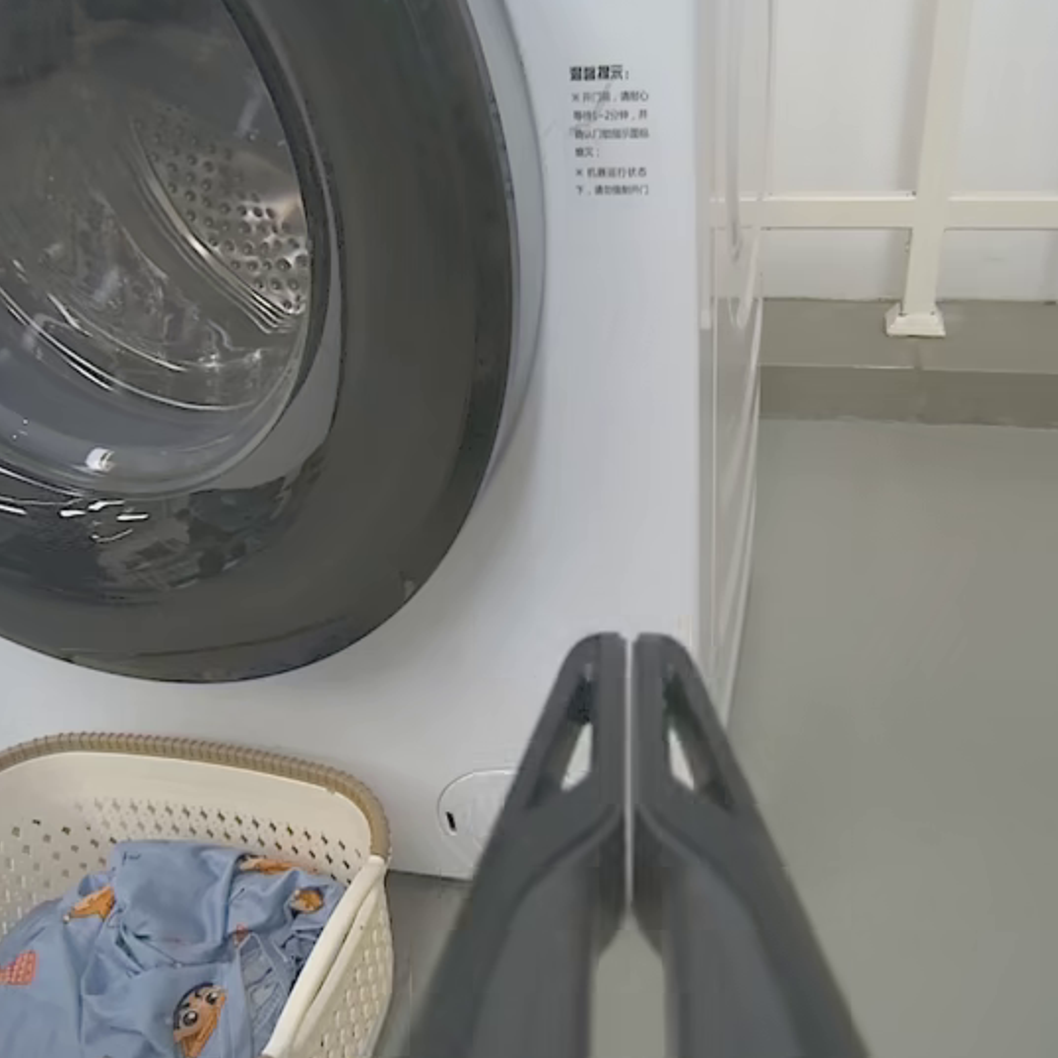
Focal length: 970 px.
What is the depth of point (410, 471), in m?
0.369
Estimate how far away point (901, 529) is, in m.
0.897
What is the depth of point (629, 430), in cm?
39.2
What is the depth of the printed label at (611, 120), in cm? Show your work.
Actual size ≈ 4.4 cm
Endpoints: (611, 64), (611, 198)
Apparent size = 198 - 64 = 134 px
Distance = focal length · actual size / apparent size = 970 · 4.4 / 134 = 31.9 cm
